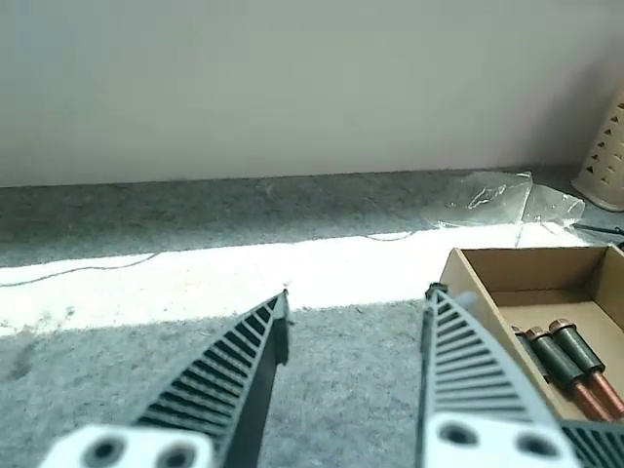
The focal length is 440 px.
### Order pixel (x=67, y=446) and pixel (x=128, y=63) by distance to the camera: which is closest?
Pixel (x=67, y=446)

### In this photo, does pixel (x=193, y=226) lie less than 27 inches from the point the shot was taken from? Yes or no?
Yes

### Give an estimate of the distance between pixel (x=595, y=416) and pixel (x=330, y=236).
9.7 inches

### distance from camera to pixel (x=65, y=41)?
14.8 inches

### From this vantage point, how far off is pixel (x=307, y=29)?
16.5 inches

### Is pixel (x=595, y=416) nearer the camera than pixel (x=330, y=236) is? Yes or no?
Yes

